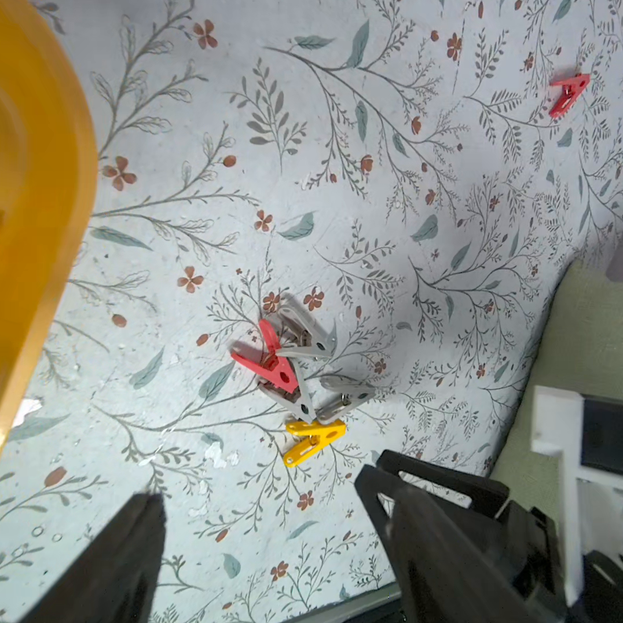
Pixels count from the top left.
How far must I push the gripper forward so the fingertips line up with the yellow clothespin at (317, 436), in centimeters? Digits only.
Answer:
16.3
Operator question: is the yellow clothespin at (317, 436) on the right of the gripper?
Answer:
yes
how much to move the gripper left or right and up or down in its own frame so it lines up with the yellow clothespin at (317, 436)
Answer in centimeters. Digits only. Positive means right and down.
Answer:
(2.3, 14.5)
